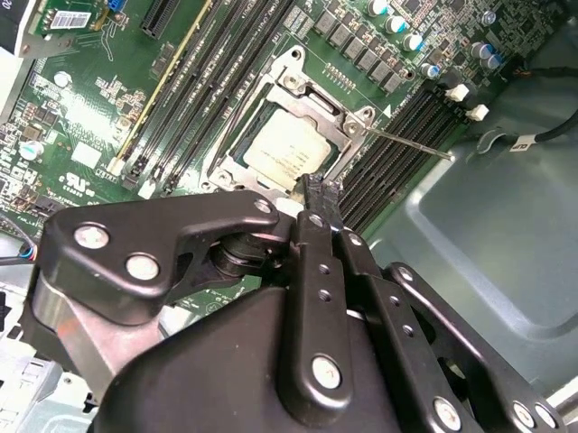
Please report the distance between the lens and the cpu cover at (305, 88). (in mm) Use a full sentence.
In this image, the depth of the cpu cover at (305, 88) is roughly 204 millimetres.
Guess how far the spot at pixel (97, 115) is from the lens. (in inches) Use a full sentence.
The distance from the camera to the spot at pixel (97, 115) is 8 inches.
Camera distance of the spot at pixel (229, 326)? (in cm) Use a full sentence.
The distance between the lens and the spot at pixel (229, 326) is 7 centimetres.
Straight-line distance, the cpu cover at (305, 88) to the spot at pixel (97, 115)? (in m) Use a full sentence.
A string stretched from the cpu cover at (305, 88) to the spot at pixel (97, 115) would measure 0.12 metres.
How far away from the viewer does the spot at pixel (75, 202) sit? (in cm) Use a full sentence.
The distance between the lens and the spot at pixel (75, 202) is 22 centimetres.
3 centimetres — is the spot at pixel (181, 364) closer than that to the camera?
no
